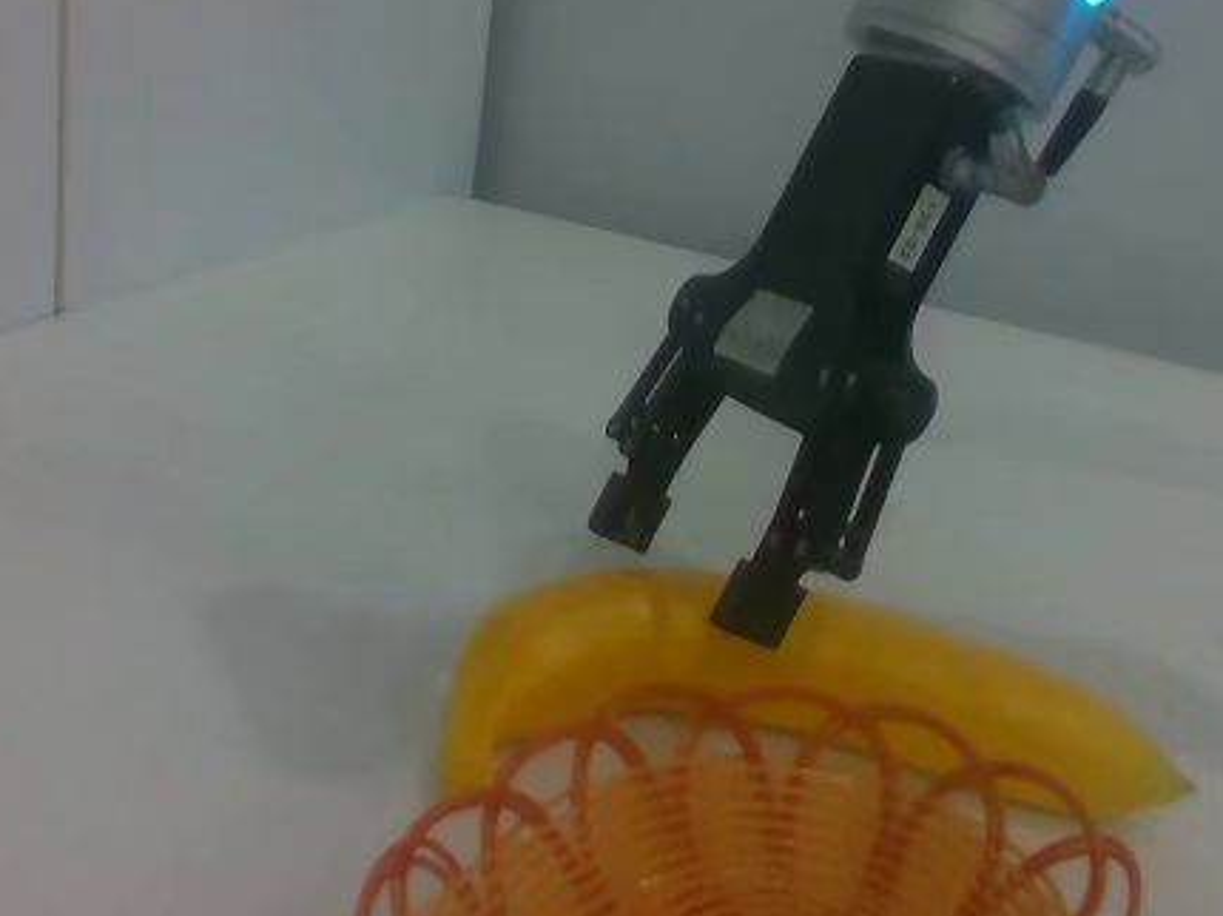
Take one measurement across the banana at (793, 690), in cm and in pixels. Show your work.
Physical size ~ 17.6 cm
Opposite edges: (453, 679), (1101, 701)
Apparent size = sqrt((1101 - 453)**2 + (701 - 679)**2) = 648 px
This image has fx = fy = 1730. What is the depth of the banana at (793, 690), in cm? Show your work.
Depth = focal length * physical size / apparent size = 1730 * 17.6 / 648 = 47.0 cm
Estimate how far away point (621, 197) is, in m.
1.073
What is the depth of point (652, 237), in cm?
107.2
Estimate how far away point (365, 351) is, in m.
0.739
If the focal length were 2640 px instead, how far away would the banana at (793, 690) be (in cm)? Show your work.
Depth = focal length * physical size / apparent size = 2640 * 17.6 / 648 = 71.7 cm
